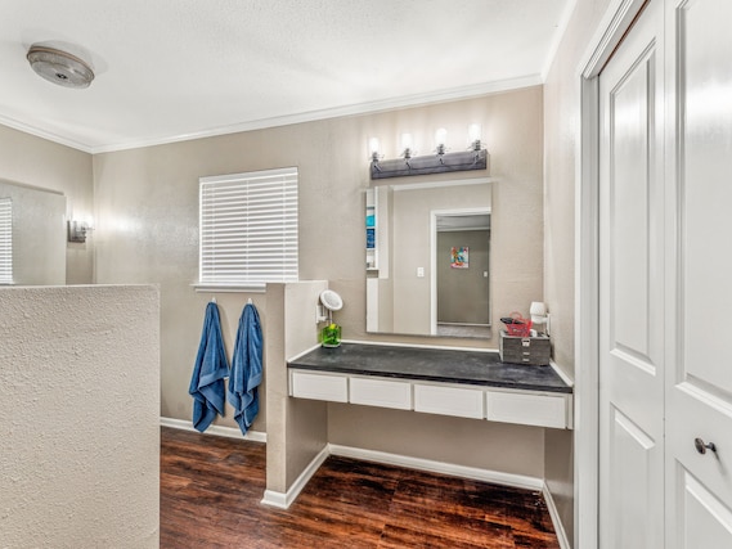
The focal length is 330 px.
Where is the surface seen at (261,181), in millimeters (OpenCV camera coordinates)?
(-868, -771, 2698)

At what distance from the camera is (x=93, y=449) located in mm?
754

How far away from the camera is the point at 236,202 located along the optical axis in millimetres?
2766

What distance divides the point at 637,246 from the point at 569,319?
0.58 metres

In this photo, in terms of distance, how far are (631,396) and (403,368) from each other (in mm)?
1022

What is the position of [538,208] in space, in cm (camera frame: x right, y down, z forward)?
(109, -42, 207)

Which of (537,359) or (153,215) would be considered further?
(153,215)

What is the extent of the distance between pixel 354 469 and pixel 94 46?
9.88ft

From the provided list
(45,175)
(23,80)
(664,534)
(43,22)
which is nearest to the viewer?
(664,534)

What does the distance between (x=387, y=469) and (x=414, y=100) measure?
2576 mm

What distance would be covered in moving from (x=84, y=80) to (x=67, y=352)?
2.17 m

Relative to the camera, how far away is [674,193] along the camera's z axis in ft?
2.85

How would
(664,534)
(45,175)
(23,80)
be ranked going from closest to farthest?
1. (664,534)
2. (23,80)
3. (45,175)

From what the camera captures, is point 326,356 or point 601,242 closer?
point 601,242

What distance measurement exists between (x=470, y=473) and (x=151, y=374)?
2.07 m

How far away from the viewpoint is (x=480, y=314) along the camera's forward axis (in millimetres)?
2180

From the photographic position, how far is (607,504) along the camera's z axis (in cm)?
127

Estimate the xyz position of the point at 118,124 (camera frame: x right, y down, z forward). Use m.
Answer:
(-2.05, -1.25, 2.67)

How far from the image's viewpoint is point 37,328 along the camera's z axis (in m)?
0.65

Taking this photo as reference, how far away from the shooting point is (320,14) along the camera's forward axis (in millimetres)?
1574

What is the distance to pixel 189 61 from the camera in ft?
6.28

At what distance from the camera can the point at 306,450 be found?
2.16m

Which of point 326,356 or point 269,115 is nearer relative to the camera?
point 326,356
